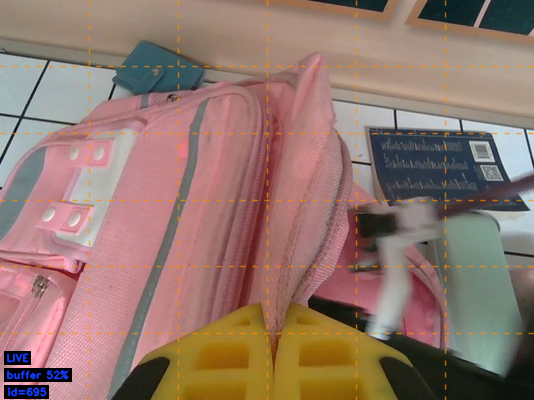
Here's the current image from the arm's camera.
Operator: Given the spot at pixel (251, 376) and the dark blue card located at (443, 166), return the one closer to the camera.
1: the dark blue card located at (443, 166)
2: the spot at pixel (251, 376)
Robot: 2
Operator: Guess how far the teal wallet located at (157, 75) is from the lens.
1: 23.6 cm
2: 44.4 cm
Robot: 2
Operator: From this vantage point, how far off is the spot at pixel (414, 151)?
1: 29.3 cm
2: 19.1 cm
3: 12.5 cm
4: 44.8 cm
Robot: 4
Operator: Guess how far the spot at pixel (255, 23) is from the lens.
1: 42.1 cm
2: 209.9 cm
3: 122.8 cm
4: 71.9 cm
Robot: 1
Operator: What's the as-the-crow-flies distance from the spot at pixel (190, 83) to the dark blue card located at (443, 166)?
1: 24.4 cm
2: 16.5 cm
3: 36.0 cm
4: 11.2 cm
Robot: 3
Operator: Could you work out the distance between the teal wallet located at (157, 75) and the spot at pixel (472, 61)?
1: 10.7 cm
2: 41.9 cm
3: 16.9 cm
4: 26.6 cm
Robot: 2
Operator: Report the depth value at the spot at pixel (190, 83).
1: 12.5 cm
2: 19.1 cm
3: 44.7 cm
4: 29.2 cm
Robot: 3
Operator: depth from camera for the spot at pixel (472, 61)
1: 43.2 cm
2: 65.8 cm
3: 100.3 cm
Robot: 1
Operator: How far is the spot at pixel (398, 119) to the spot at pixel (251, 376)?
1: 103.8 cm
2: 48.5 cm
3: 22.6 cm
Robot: 2
